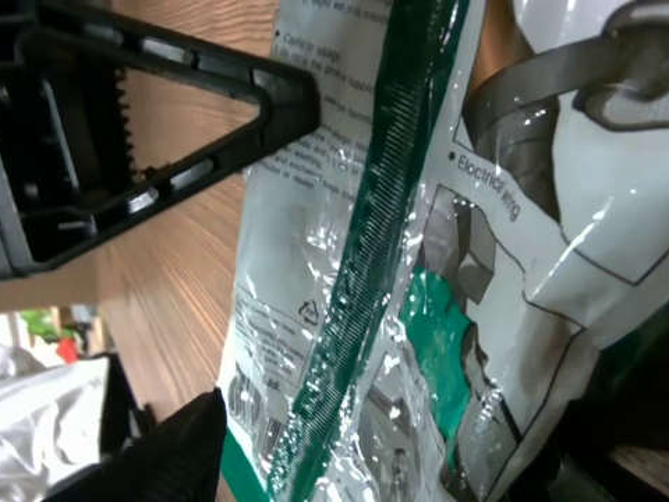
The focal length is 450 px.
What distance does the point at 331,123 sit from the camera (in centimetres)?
11.8

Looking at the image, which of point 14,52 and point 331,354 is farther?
point 331,354

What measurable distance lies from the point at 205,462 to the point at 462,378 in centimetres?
5.1

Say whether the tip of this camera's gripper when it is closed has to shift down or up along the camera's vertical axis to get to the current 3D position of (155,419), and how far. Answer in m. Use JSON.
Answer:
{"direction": "down", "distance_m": 0.145}

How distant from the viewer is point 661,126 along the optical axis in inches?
2.16

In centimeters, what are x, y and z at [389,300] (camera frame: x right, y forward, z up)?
(1.3, 10.8, -1.2)

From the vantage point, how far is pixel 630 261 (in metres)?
0.058

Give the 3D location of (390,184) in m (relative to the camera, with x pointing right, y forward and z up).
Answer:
(0.013, 0.104, 0.015)

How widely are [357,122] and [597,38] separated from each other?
0.059m

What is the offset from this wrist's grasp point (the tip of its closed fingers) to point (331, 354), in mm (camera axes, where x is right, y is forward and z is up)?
(-7, 34, 5)

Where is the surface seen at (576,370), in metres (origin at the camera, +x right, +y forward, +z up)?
(0.038, 0.068, -0.019)

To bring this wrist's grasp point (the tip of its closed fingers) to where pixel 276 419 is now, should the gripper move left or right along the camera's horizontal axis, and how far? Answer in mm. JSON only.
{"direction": "left", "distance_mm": 26}

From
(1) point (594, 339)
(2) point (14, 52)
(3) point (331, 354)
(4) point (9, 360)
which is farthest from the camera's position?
(4) point (9, 360)

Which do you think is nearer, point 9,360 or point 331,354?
point 331,354

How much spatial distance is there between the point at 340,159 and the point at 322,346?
0.175ft

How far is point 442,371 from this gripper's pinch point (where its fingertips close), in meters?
0.019

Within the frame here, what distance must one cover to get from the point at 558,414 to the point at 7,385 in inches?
55.62

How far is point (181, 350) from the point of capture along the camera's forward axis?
347mm

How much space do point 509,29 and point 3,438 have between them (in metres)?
1.381

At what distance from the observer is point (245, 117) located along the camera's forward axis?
19.2 cm

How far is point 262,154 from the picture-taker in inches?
4.76

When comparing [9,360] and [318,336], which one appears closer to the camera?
[318,336]

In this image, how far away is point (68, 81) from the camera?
0.381ft

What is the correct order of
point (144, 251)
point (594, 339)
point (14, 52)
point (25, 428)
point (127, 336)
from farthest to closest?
point (25, 428) > point (127, 336) > point (144, 251) > point (14, 52) > point (594, 339)

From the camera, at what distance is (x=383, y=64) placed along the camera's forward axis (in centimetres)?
10.1

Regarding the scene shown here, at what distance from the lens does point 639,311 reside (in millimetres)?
61

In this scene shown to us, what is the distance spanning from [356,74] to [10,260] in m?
0.091
